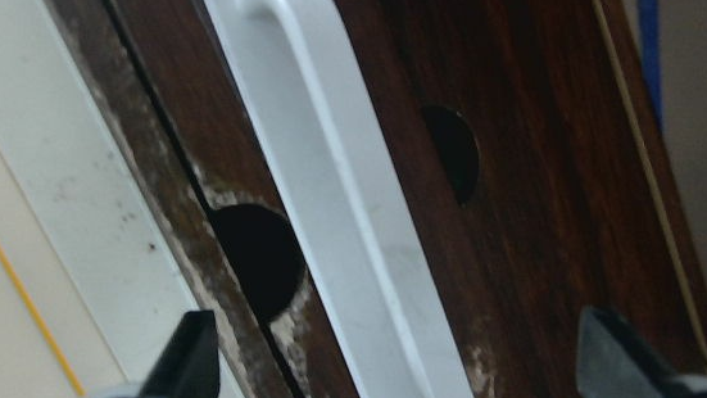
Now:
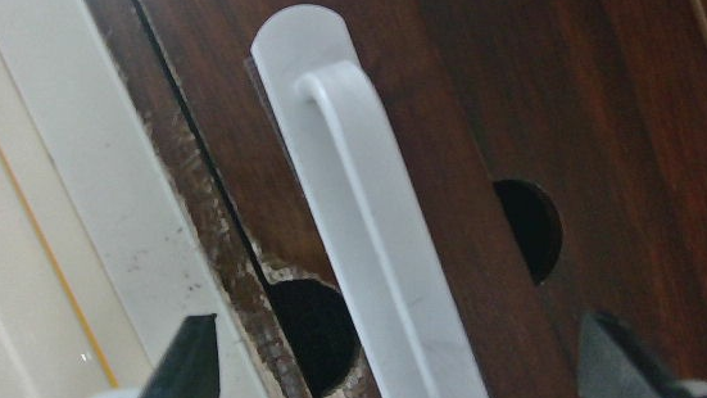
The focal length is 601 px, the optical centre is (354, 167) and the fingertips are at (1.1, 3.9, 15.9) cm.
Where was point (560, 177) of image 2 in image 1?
[475, 105]
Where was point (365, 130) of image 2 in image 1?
[326, 39]
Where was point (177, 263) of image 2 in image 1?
[109, 192]
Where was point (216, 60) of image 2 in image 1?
out of view
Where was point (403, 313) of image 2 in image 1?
[363, 222]
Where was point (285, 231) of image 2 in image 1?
[228, 154]
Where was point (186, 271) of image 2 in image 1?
[119, 200]
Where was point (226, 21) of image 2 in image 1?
out of view
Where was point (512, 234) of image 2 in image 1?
[440, 156]
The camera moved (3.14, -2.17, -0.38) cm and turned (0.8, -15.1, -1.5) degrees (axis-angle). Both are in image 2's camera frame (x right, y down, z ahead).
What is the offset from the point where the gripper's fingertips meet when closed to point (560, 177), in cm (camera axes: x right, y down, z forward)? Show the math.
In image 1: (475, 105)
Lens distortion: small
Corrected for the turn = (475, 105) rotated by (-0.8, 15.1, 1.5) degrees = (655, 114)
Disparity in x = 655 − 560 = 95 px
Pixels from centre = 655 − 354 = 301 px
Depth = (focal length × move right − pixels from centre × move ahead) ÷ disparity = (601 × 3.14 − 301 × (-0.38)) ÷ 95 = (1887.14 − (-114.38)) ÷ 95 = 2001.52 ÷ 95 = 21.1 cm
Right of the camera = (x − centre x) × depth ÷ focal length = (560 − 354) × 21.1 ÷ 601 = 7.2 cm
Down from the camera = (y − centre y) × depth ÷ focal length = (177 − 167) × 21.1 ÷ 601 = 0.4 cm
Offset = (right, down, depth) − fingertips = (7.2, 0.4, 21.1) − (1.1, 3.9, 15.9) = (6.1, -3.5, 5.2) cm
If I closed now, would that point be between the fingertips? no
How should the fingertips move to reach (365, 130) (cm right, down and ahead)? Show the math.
In image 1: (326, 39)
Lens distortion: small
Corrected for the turn = (326, 39) rotated by (-0.8, 15.1, 1.5) degrees = (490, 46)
Disparity in x = 490 − 365 = 125 px
Pixels from centre = 490 − 354 = 136 px
Depth = (focal length × move right − pixels from centre × move ahead) ÷ disparity = (601 × 3.14 − 136 × (-0.38)) ÷ 125 = (1887.14 − (-51.68)) ÷ 125 = 1938.82 ÷ 125 = 15.5 cm
Right of the camera = (x − centre x) × depth ÷ focal length = (365 − 354) × 15.5 ÷ 601 = 0.3 cm
Down from the camera = (y − centre y) × depth ÷ focal length = (130 − 167) × 15.5 ÷ 601 = -1.0 cm
Offset = (right, down, depth) − fingertips = (0.3, -1.0, 15.5) − (1.1, 3.9, 15.9) = (-0.8, -4.9, -0.4) cm
If I closed now, would that point be between the fingertips? no
